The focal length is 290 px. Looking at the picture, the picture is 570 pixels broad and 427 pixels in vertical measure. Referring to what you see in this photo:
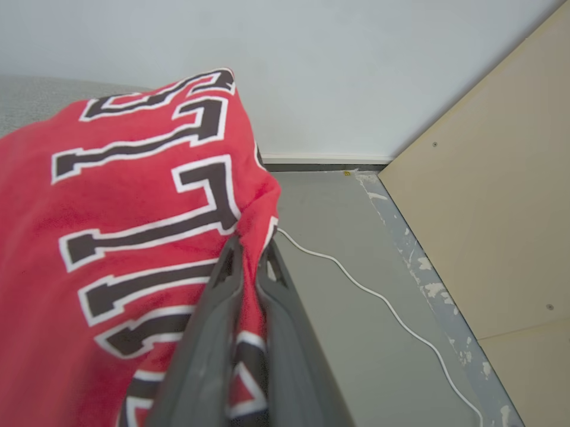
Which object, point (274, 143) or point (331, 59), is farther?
point (274, 143)

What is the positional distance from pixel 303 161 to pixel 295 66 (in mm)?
290

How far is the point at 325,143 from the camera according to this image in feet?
2.657

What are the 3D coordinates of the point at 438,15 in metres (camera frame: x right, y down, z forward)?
(0.304, -0.394, 0.618)

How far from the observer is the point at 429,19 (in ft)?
2.018

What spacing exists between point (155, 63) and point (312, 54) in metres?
0.286

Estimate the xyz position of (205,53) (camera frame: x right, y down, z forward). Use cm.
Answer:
(-13.1, -26.4, 48.2)

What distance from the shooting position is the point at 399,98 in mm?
782

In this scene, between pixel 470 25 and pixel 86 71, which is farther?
pixel 470 25

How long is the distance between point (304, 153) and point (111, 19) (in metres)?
0.519

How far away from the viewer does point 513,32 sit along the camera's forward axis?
737 millimetres

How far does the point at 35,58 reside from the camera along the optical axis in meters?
0.382

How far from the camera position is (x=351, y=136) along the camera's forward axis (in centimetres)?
82.6

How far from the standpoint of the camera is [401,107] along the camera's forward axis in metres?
0.817

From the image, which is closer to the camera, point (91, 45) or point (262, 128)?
point (91, 45)

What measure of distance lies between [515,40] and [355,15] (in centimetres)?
48.1

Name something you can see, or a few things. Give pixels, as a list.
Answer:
- thin white cable (383, 298)
- grey floor (330, 237)
- beige panel (521, 177)

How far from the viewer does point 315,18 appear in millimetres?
516
